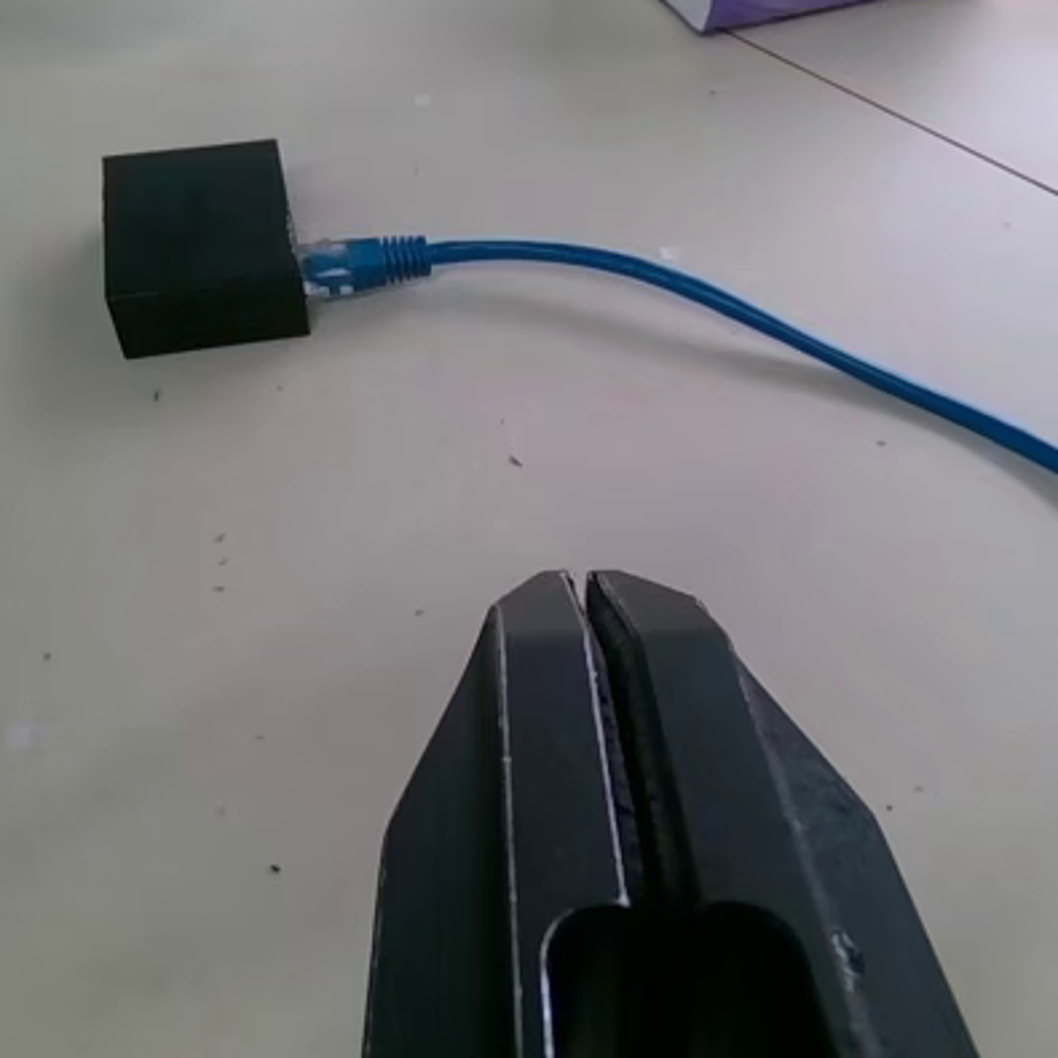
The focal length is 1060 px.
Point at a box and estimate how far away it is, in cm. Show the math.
Location: (202, 247)
Edge pixels: (106, 259), (294, 234)
Apparent size = sqrt((294 - 106)^2 + (259 - 234)^2) = 190 px
Real size: about 4.1 cm
Depth = focal length * real size / apparent size = 1060 * 4.1 / 190 = 22.9 cm
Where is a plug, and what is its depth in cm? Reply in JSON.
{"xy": [354, 261], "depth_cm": 24.2}
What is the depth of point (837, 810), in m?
0.07
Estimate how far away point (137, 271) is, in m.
0.23
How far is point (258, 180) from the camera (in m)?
0.25
